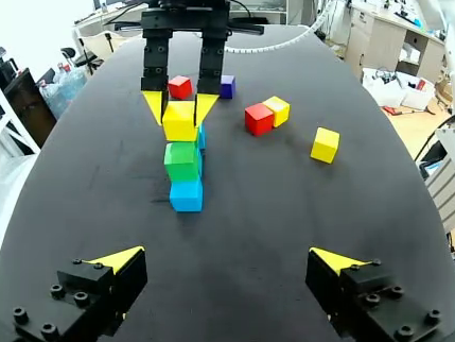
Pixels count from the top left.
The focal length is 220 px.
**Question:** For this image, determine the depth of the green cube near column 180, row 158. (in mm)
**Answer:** 220

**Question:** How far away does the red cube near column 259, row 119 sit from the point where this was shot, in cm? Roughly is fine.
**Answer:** 30

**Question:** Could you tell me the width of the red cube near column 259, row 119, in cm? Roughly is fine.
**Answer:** 4

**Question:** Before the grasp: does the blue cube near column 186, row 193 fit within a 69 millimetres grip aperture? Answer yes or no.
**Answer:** Yes.

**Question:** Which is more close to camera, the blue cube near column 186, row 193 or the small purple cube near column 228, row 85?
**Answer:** blue cube

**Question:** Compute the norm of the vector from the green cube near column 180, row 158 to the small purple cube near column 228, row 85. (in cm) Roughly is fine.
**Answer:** 20

